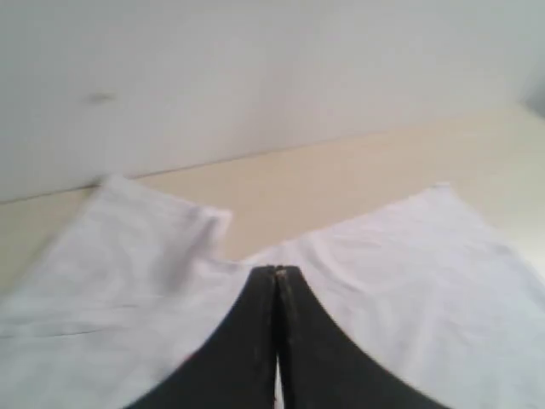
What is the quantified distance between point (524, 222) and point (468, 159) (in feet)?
0.481

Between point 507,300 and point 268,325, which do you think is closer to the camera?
point 268,325

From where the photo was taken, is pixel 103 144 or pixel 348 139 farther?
pixel 348 139

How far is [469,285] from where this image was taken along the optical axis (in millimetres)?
503

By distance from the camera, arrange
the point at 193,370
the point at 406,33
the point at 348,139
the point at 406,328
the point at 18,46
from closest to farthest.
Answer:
1. the point at 193,370
2. the point at 18,46
3. the point at 406,328
4. the point at 406,33
5. the point at 348,139

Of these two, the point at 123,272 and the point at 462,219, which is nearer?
the point at 123,272

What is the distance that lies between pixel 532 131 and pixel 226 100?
2.192 feet

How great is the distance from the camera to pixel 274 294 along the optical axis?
0.321ft

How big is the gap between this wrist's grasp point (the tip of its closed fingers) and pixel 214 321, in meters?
0.309

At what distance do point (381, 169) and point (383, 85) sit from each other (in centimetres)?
12.6

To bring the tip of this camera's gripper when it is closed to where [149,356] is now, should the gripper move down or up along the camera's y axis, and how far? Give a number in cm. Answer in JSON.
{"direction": "down", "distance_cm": 11.8}

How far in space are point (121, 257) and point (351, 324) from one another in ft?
0.813

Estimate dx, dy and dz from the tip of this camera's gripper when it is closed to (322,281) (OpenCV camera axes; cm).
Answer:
(5.5, 7.5, 34.7)

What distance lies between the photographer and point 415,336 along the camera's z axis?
436 millimetres

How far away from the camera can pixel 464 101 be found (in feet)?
2.562

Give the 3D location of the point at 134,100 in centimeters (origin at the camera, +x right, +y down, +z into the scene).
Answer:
(-14.3, -8.9, 44.2)

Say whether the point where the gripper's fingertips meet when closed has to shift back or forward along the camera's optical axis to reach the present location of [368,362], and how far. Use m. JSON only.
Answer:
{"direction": "back", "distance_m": 0.049}

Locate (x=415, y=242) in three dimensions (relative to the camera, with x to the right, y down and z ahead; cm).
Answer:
(18.6, 7.3, 54.2)

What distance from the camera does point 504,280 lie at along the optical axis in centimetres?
51.8

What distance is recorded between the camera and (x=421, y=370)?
0.409 metres

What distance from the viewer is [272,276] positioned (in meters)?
0.108

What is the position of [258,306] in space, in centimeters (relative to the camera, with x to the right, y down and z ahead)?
(-0.3, 2.6, 9.2)

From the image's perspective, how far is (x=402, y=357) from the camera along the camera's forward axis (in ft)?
1.362

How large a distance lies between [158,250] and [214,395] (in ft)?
1.355

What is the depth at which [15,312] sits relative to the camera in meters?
0.373

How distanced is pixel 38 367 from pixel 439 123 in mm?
732

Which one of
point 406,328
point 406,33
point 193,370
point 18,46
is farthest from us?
point 406,33
